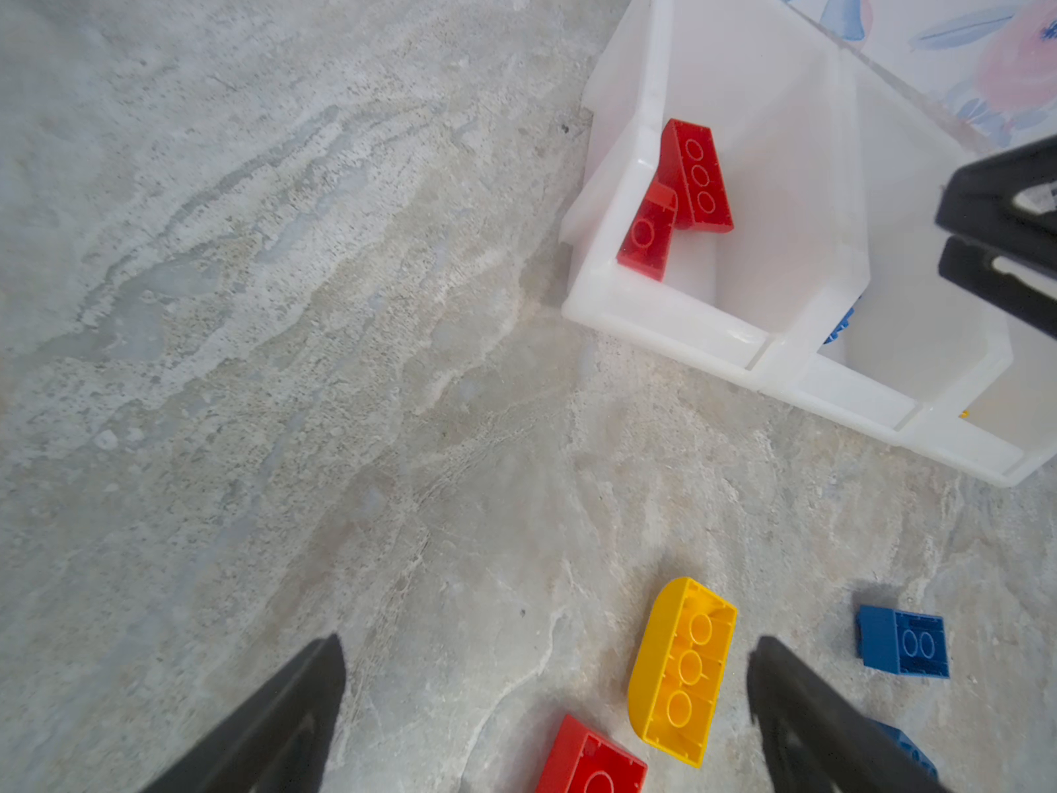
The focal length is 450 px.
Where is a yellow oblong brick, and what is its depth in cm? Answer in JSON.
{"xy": [680, 665], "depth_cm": 20.2}
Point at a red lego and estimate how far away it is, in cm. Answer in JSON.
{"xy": [587, 764], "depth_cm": 17.1}
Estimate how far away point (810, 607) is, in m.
0.260
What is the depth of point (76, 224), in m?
0.160
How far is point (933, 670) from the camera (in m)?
0.261
